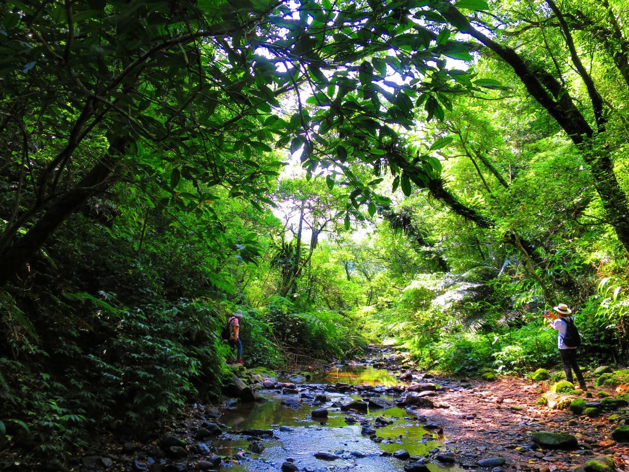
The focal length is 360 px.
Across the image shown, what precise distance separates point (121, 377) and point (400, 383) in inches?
322

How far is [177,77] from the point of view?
1624 mm

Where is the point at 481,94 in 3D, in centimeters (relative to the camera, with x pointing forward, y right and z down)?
(902, 424, -357)

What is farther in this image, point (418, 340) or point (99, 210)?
point (418, 340)

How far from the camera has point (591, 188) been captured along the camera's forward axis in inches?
201

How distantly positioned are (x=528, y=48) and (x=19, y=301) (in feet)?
28.3

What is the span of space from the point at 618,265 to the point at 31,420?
27.9ft

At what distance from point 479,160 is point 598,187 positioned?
256 inches

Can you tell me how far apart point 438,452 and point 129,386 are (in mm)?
4182

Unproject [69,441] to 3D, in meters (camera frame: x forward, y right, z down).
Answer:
(3.57, -2.46, 2.06)

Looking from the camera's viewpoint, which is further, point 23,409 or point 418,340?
point 418,340

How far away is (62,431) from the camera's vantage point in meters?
3.43

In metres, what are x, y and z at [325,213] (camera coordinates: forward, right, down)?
(15.22, 0.49, -0.96)

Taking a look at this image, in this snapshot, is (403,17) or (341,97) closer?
(403,17)

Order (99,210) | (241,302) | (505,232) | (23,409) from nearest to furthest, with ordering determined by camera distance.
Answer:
(23,409) → (99,210) → (505,232) → (241,302)

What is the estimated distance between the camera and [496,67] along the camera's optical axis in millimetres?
7051

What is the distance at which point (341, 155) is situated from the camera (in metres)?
1.63

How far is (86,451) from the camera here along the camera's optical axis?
3822mm

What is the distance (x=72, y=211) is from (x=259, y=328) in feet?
29.5

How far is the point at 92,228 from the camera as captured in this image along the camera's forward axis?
4.76m

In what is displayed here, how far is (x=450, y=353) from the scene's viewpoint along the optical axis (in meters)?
11.0

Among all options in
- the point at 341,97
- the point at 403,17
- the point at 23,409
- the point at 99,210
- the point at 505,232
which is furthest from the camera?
the point at 505,232

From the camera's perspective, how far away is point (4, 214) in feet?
12.3
